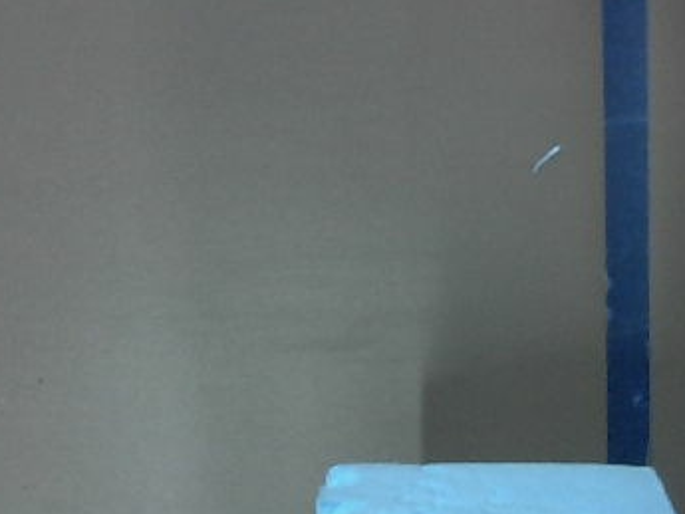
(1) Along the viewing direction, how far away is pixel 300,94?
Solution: 21.9 cm
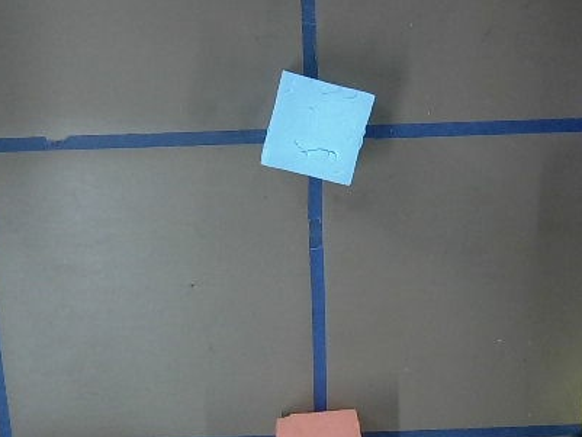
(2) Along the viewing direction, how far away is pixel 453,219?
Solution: 48.6 cm
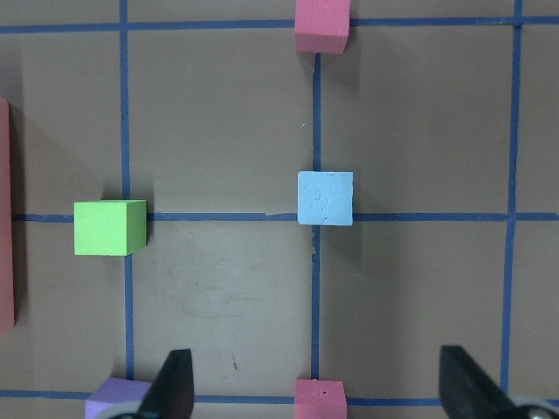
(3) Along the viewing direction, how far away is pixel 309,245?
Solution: 50.7 cm
